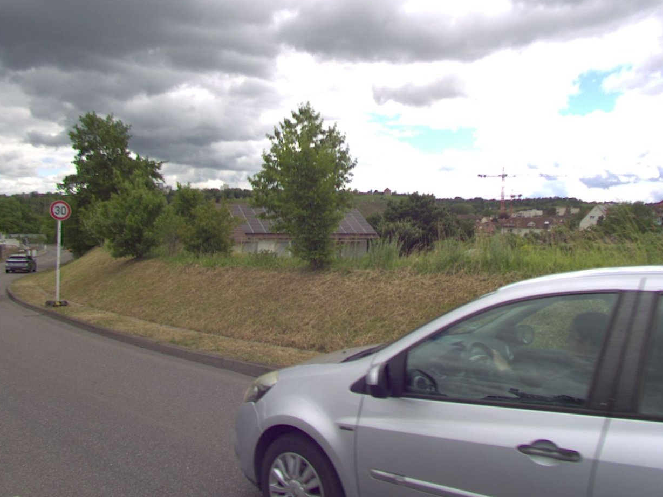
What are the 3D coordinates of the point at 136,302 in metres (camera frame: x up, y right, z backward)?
(-1.43, -5.29, -14.52)

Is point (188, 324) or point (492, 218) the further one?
point (188, 324)

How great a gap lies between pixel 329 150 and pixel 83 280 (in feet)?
42.2

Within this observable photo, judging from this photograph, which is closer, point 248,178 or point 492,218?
point 492,218

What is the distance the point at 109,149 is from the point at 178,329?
41.9 metres

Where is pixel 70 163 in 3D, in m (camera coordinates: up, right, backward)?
(7.52, -23.50, -48.21)

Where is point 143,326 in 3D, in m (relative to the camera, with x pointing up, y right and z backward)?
(-1.55, -3.86, -11.00)

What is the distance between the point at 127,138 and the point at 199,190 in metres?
29.3

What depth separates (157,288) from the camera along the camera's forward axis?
15.1 metres

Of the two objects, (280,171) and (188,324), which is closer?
(188,324)

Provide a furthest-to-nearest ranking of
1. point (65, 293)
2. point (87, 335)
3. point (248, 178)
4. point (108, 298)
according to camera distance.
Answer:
point (65, 293)
point (108, 298)
point (248, 178)
point (87, 335)

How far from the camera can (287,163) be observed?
545 inches

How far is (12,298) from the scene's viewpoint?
1997 centimetres

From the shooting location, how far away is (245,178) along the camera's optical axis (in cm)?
1487

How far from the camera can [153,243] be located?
65.8 ft

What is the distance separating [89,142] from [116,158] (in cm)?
252

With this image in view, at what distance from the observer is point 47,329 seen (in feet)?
38.0

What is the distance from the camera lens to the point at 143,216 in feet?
66.7

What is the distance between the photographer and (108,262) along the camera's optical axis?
22.4 meters

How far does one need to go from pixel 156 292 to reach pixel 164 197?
277 inches

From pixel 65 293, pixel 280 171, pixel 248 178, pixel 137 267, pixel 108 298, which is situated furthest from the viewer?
pixel 65 293

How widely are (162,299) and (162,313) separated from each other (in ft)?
3.67

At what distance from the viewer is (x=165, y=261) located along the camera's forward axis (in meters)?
18.2
